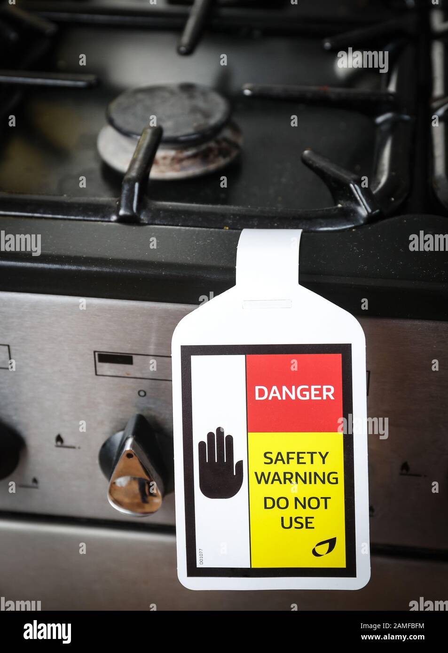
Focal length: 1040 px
1. Give me the depth of the black control knob at pixel 134,468. Use millimetres.
524 millimeters
2. what is distance between the white plastic tag at pixel 271,433 and the spot at pixel 215,303
Use millimetres.
70 millimeters
3. Let me know the depth of the white plastic tag at pixel 271,433. Use millimetres.
512 millimeters
4. Depth estimate for the burner cap at pixel 171,112, please. Use millimetres.
638 millimeters
5. How far away from the viewer does the gas burner at pixel 181,127 sit (millimetres)?
619 millimeters
6. Range to the spot at pixel 215,303 (millimetres)?
503 millimeters
7. Checking: how far is the spot at pixel 370,49 from my camera right now (millimetres)?
729 millimeters
